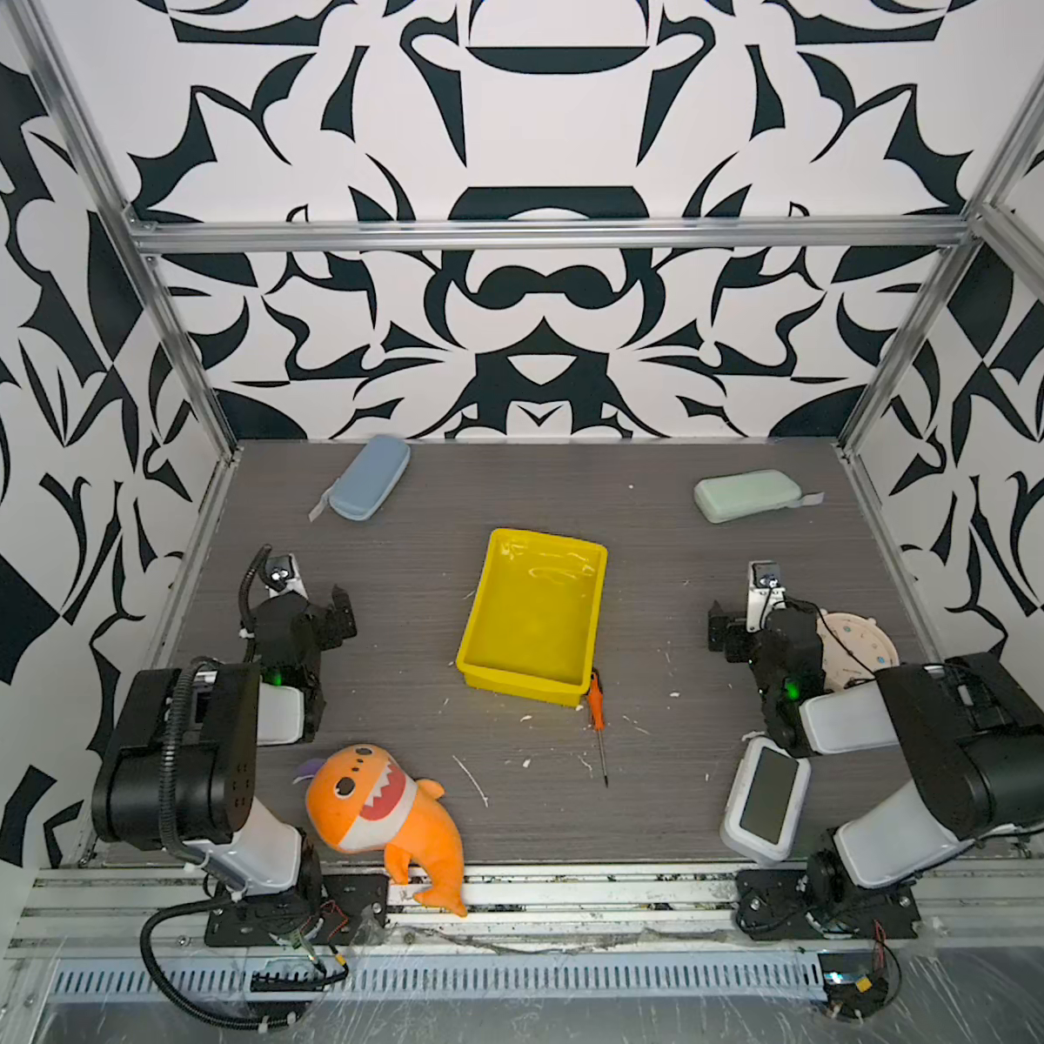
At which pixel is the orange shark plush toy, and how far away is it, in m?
(360, 801), 0.746 m
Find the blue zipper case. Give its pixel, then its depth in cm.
(362, 487), 113.9 cm
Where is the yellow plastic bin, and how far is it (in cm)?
(532, 633), 97.9 cm
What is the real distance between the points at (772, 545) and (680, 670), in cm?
31.0
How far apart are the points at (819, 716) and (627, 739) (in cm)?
27.6
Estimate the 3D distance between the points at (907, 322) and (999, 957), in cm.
87.3
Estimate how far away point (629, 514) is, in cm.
115.0
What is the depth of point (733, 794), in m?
0.807
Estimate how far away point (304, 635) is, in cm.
76.0
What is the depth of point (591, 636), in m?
0.910
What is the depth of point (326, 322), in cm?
108.4
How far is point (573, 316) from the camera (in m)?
1.080
